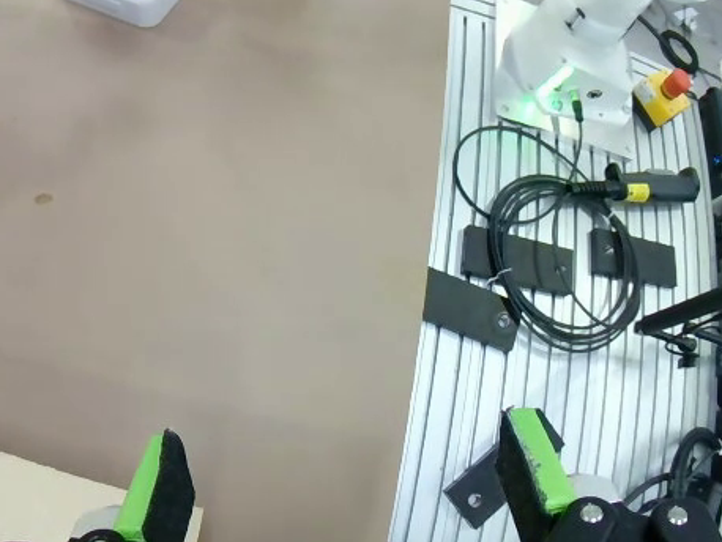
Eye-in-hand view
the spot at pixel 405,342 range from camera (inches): 20
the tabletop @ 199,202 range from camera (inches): 19
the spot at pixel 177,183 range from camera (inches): 19
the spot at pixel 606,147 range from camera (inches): 31
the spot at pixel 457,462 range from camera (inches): 25
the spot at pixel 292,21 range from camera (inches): 22
